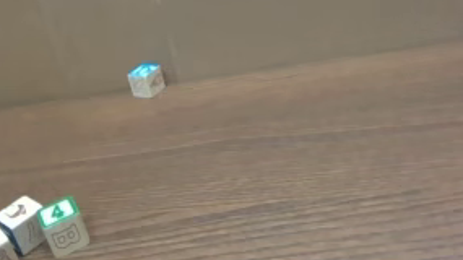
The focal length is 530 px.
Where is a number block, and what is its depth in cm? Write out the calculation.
Location: (60, 220)
Endpoints: (54, 205), (75, 251)
Size in pixels = √((75 − 54)² + (251 − 205)²) = 51 px
True size ≈ 3.9 cm
Depth = focal length × true size ÷ size in pixels = 530 × 3.9 ÷ 51 = 40.5 cm
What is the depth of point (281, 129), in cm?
49.5
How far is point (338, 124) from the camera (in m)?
0.478
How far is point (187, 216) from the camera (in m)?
0.410
